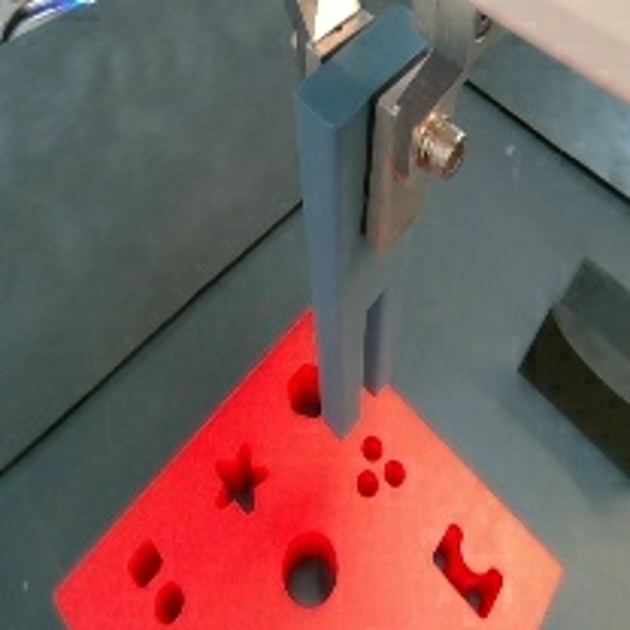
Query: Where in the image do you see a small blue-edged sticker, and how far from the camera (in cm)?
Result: This photo doesn't show any small blue-edged sticker.
Query: Estimate the camera's range to the surface at (543, 452). Tell me briefly.
Result: 39.4 centimeters from the camera.
Query: Point to a red board, then give the depth in cm.
Result: (307, 537), 32.4 centimeters
Query: Can you tell me whether the surface at (349, 383) or the surface at (480, 371) is closer to the camera? Tell me briefly.
Result: The nearer one is the surface at (349, 383).
